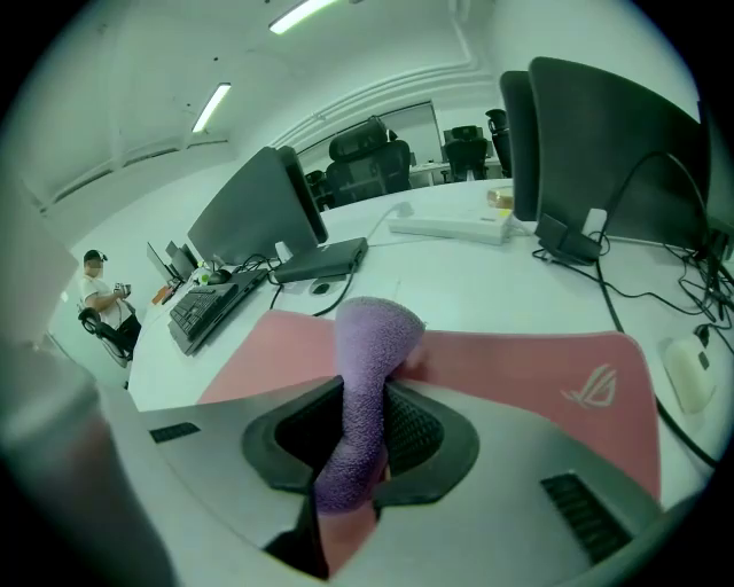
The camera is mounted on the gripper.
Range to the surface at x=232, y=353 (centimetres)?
Roughly 21.1 centimetres from the viewpoint.
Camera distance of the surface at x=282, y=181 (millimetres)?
284 millimetres or so.
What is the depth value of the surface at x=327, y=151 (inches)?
It's about 113.3 inches away.
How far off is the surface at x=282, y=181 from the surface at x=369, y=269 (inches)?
Looks like 9.6 inches.
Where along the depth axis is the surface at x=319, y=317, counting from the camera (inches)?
It's 8.5 inches away.
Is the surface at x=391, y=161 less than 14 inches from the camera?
no
